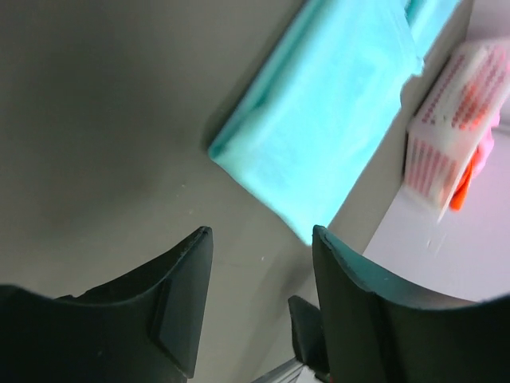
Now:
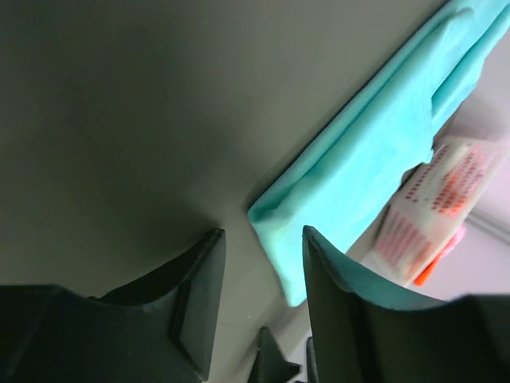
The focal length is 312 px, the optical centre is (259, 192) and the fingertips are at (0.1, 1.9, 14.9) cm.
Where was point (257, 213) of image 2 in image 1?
[216, 151]
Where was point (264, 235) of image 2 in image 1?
[231, 168]
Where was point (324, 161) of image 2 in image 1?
[273, 88]
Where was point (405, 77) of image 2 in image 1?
out of view
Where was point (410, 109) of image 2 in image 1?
[376, 17]
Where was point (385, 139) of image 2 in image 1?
[355, 56]
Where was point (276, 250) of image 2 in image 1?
[249, 179]
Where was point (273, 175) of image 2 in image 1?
[224, 112]
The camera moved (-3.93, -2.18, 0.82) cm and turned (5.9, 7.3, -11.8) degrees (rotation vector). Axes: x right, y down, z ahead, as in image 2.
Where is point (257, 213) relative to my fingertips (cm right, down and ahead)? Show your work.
In image 1: (216, 151)
Lens distortion: small
Corrected for the turn = (216, 151) rotated by (-5.9, -7.3, 11.8) degrees = (182, 170)
Parallax in x = 182 - 257 = -75 px
Pixels from centre = 182 - 259 = -77 px
Depth = (focal length · move right - pixels from centre · move ahead) / parallax = (312 · (-3.93) - (-77) · 0.82) / (-75) = (-1226.16 - (-63.14)) / (-75) = -1163.02 / (-75) = 15.5 cm
Right of the camera = (x - centre x) · depth / focal length = (257 - 259) · 15.5 / 312 = -0.1 cm
Down from the camera = (y - centre y) · depth / focal length = (213 - 192) · 15.5 / 312 = 1.0 cm
From the fingertips = (right, down, depth) - fingertips = (-0.1, 1.0, 15.5) - (0.1, 1.9, 14.9) = (-0.2, -0.9, 0.6) cm
Would the fingertips close on that exact spot? maybe
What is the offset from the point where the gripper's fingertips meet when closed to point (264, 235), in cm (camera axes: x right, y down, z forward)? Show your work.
In image 1: (231, 168)
Lens distortion: small
Corrected for the turn = (231, 168) rotated by (-5.9, -7.3, 11.8) degrees = (193, 190)
Parallax in x = 193 - 264 = -71 px
Pixels from centre = 193 - 259 = -66 px
Depth = (focal length · move right - pixels from centre · move ahead) / parallax = (312 · (-3.93) - (-66) · 0.82) / (-71) = (-1226.16 - (-54.12)) / (-71) = -1172.04 / (-71) = 16.5 cm
Right of the camera = (x - centre x) · depth / focal length = (264 - 259) · 16.5 / 312 = 0.3 cm
Down from the camera = (y - centre y) · depth / focal length = (235 - 192) · 16.5 / 312 = 2.3 cm
From the fingertips = (right, down, depth) - fingertips = (0.3, 2.3, 16.5) - (0.1, 1.9, 14.9) = (0.2, 0.4, 1.6) cm
Would the fingertips close on that exact spot? maybe
